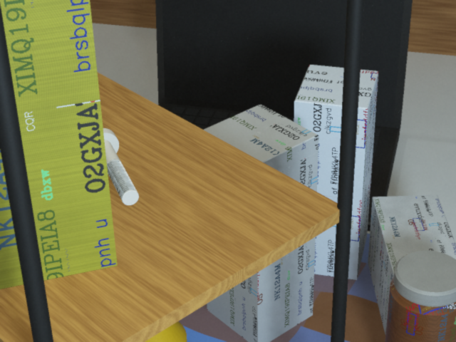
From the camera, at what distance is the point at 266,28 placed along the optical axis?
118.3 cm

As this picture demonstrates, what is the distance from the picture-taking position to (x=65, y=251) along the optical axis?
0.587 m

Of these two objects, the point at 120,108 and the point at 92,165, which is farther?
the point at 120,108

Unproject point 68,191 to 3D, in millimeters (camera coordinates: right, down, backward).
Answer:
(-91, 12, -565)

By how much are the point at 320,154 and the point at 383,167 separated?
0.238 meters

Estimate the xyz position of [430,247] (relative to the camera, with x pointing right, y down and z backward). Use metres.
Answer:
(0.182, 0.069, -0.883)

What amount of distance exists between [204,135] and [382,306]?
11.27 inches

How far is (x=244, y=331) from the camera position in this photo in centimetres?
90.1

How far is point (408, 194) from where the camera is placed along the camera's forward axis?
109.9cm

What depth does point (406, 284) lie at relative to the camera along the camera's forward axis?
0.785m

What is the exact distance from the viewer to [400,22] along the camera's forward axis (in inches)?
44.85

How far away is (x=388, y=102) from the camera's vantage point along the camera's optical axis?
3.892ft

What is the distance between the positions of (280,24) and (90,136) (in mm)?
660

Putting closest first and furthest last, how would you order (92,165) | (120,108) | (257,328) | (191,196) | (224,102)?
(92,165) < (191,196) < (120,108) < (257,328) < (224,102)

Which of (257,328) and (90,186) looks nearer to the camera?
(90,186)

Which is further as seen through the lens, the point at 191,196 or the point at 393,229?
the point at 393,229

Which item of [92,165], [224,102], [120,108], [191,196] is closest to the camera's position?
[92,165]

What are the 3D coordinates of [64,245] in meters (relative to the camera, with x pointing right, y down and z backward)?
(-0.097, 0.044, -0.584)

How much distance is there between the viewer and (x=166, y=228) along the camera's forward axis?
0.636 metres

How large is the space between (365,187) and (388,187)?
0.166 meters

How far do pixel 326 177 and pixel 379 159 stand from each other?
9.38 inches

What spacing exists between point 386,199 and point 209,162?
29.9 cm

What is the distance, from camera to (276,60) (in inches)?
47.17
